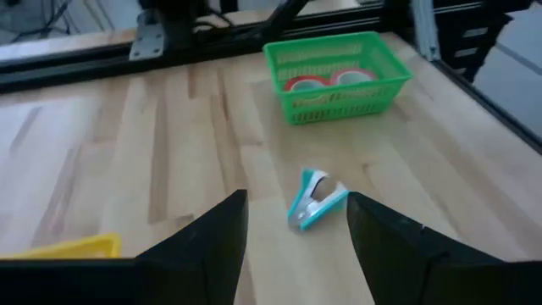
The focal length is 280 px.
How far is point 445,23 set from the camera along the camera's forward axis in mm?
505

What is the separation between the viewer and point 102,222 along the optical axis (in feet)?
0.880

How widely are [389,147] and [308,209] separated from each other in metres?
0.133

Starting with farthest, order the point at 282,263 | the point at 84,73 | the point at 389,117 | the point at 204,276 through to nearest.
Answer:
the point at 84,73, the point at 389,117, the point at 282,263, the point at 204,276

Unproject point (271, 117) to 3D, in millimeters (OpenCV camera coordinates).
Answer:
(-3, -50, 360)

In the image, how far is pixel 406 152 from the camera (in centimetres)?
30.9

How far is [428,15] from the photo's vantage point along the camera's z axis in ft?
1.371

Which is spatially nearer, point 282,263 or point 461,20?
point 282,263

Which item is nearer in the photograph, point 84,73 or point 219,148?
point 219,148

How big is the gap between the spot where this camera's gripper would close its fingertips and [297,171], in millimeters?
190

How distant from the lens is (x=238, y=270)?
0.091 metres

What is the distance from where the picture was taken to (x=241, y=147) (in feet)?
1.070

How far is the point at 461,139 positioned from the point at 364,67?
157mm

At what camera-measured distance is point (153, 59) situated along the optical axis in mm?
442

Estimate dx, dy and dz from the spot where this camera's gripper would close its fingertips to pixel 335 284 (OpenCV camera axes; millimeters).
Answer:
(40, 85, 112)

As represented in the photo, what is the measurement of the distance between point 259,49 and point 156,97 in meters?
0.190

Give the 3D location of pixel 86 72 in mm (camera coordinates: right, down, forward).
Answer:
(-300, -133, 436)

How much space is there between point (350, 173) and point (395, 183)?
4.6 cm

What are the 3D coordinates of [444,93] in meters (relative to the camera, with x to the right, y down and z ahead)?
(0.236, -0.085, 0.375)

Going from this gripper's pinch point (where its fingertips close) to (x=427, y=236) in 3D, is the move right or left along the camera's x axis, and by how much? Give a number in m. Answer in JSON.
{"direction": "right", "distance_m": 0.028}

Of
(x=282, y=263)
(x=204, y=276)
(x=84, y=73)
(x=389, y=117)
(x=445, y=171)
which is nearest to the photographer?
(x=204, y=276)

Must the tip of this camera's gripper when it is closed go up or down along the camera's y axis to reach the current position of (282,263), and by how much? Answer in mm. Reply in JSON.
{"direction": "down", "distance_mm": 73}

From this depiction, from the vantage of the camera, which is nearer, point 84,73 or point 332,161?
point 332,161

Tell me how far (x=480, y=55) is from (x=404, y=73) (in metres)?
0.397

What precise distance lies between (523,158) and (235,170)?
12.32 inches

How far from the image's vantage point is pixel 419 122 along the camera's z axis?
1.113ft

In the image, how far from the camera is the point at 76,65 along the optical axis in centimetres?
45.2
